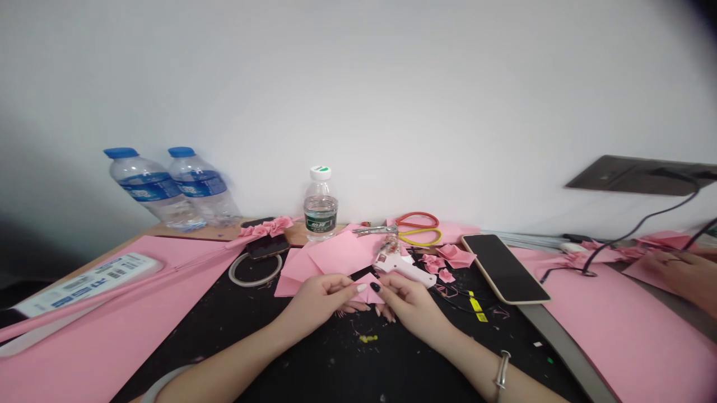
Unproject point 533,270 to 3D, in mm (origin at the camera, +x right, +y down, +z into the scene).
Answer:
(349, 183, 354)

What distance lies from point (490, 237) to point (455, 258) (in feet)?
0.360

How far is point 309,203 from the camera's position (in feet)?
1.045

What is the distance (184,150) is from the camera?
29.3 centimetres

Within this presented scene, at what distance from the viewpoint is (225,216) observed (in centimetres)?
44.4

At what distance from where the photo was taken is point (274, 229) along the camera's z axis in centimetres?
36.8

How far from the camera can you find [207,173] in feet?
1.078

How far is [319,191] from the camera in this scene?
296mm

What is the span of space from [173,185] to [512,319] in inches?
25.46

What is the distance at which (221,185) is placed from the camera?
0.351 m

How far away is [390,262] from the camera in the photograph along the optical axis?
0.333m

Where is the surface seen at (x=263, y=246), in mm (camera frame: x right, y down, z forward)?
(-210, 132, 391)

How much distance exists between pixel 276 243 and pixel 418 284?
0.297 metres

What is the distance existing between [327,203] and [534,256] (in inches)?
18.65

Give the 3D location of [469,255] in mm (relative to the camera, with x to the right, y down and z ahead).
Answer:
(225, 143, 358)

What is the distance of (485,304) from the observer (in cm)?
30.1
